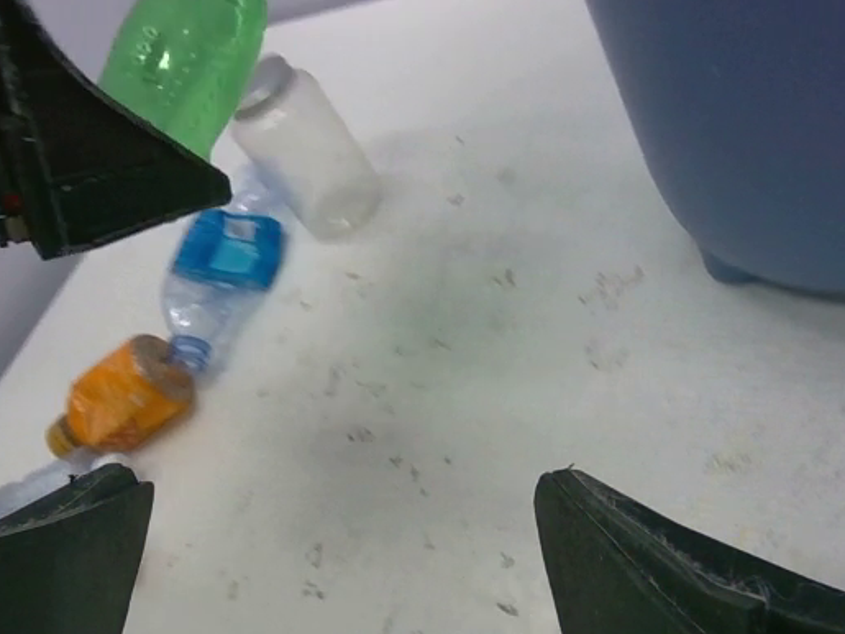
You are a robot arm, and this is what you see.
In a depth map where nearer surfaces are rendered brighter, which of the orange bottle near (135, 393) or the green bottle near (182, 56) would appear brighter? the green bottle
With y measured downward from the top of the image, whose center has the higher y number, the green bottle near (182, 56) or the orange bottle near (135, 393)? the orange bottle
In a depth map from this camera where larger values mean farther, would the green bottle near (182, 56) have a smaller value than the orange bottle near (135, 393)? yes
